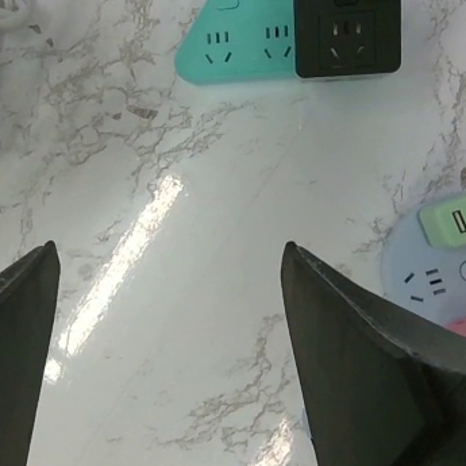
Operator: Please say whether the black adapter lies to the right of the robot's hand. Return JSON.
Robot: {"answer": true}
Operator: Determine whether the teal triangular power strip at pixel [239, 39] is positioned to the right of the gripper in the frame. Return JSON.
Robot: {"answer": true}
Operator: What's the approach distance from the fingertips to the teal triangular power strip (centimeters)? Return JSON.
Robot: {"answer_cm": 24.0}
